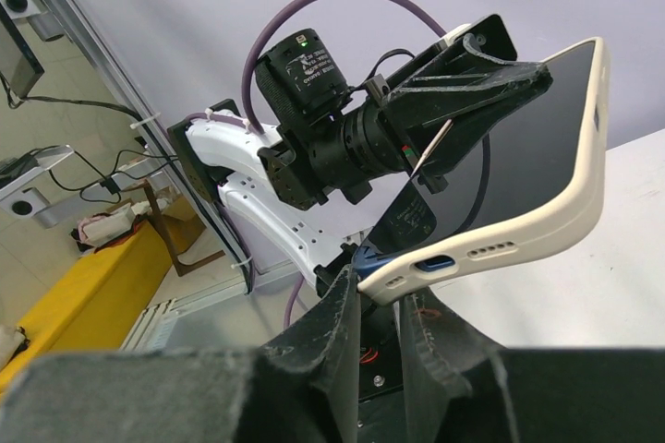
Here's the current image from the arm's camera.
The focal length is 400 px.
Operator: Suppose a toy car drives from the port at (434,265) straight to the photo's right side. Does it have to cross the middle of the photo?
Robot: No.
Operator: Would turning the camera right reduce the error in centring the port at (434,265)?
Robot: Yes.
